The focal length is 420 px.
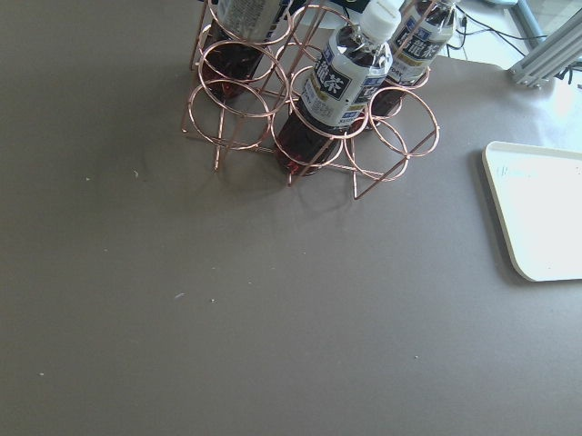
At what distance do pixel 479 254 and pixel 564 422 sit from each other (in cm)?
23.1

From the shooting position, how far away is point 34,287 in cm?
37.0

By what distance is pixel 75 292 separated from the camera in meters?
0.38

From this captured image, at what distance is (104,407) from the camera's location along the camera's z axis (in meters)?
0.36

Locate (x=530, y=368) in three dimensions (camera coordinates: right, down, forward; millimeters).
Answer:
(306, 189, 539)

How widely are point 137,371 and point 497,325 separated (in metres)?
0.44

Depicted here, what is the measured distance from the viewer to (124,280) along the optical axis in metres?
0.40

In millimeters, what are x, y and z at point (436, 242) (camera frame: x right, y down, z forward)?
(191, 30, 557)

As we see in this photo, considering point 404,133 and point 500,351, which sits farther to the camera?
point 404,133

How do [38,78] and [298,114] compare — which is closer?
[298,114]

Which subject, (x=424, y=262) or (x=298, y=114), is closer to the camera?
(x=298, y=114)

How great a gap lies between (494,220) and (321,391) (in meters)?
0.36

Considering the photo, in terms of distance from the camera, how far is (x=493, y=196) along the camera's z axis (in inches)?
24.47

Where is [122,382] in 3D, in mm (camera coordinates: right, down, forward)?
(-148, 142, 369)

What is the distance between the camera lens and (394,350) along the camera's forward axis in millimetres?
477

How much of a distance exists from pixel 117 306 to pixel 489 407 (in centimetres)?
43.1

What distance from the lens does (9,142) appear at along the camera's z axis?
0.41 metres

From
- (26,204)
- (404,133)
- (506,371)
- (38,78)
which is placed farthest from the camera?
(404,133)

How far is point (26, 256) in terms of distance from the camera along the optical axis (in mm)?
377

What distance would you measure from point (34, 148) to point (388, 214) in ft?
1.33

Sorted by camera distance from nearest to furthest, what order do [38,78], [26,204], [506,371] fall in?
[26,204] → [38,78] → [506,371]

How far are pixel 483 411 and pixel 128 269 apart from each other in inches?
16.80

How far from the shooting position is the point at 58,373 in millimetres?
354
